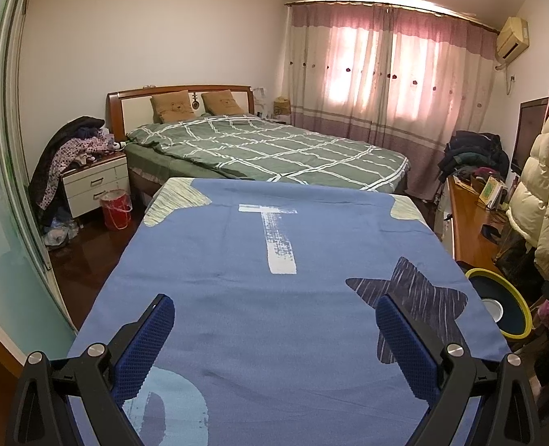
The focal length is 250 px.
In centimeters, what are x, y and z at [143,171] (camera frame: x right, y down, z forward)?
(-100.3, -40.3, 169.3)

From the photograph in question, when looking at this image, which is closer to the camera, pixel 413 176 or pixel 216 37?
pixel 216 37

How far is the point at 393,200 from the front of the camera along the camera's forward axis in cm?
58.2

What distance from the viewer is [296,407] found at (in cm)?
18.6

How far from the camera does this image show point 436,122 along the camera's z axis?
2.380m

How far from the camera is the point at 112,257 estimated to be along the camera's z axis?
1.446m

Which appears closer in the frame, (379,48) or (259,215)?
(259,215)

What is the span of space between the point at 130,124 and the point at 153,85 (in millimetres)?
497

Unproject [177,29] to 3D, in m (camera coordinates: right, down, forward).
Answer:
(-1.030, -2.088, 1.916)

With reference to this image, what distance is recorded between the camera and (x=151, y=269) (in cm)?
32.8

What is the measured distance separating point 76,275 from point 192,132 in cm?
150.1

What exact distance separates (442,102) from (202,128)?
275.2cm

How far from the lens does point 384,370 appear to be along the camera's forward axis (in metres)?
0.221

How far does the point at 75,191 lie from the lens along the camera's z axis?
1.456 metres

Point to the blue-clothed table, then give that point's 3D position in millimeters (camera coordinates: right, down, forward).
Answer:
(258,246), at (-26, 38, 404)

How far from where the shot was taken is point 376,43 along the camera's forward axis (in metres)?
2.420

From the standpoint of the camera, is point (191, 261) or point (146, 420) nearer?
point (146, 420)

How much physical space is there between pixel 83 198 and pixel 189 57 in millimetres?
1852
